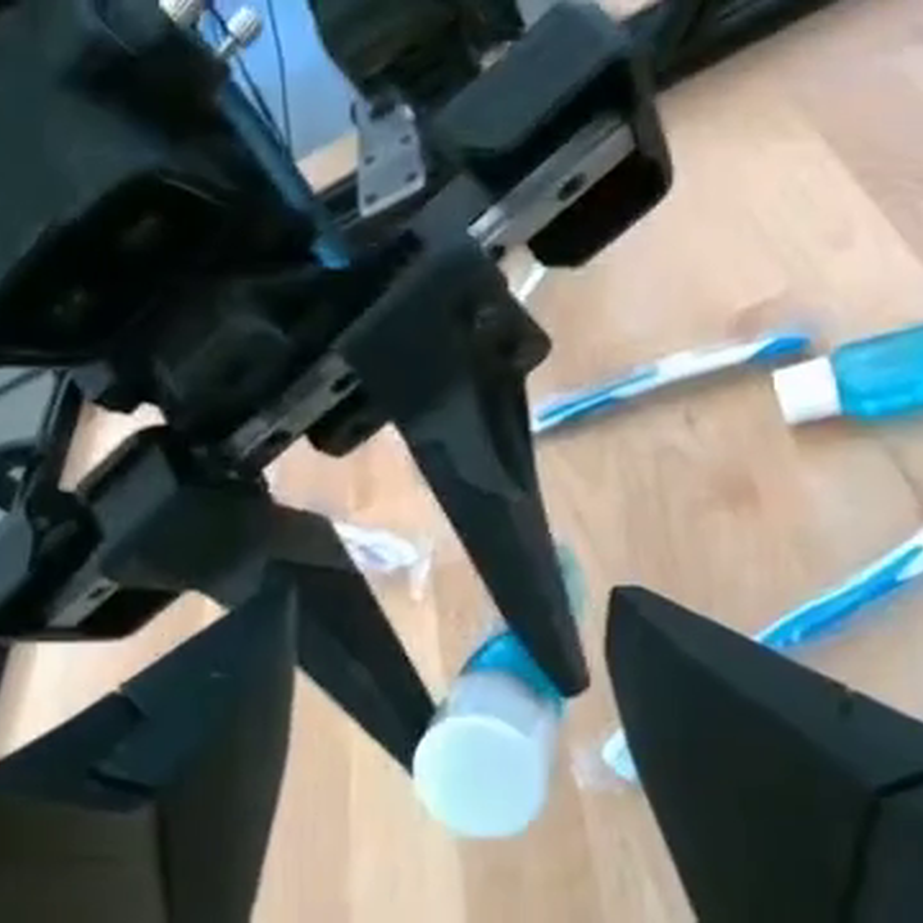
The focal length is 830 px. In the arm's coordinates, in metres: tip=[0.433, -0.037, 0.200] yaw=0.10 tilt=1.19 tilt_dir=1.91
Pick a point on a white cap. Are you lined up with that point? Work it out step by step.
White cap: pixel (480, 767)
Spot straight below the gripper: (570, 750)
Gap right in the image ≈ -0.015 m
Gap up in the image ≈ -0.001 m
Image right, in the arm's axes = (cos(yaw), sin(yaw)) = (cos(0.10), sin(0.10)) = (0.995, 0.100)
Image up, in the arm's axes = (-sin(yaw), cos(yaw)) = (-0.100, 0.995)
Move = gap right · image right + gap up · image up = -0.015 · (0.995, 0.100) + (-0.001) · (-0.100, 0.995) = (-0.015, -0.002) m
Goal = tip + move = (0.433, -0.037) + (-0.015, -0.002) = (0.418, -0.039) m
Distance to move = √((-0.015)² + (-0.002)²) = 0.015 m
Lined up (within 0.02 m)? 0.015 < 0.02, so yes
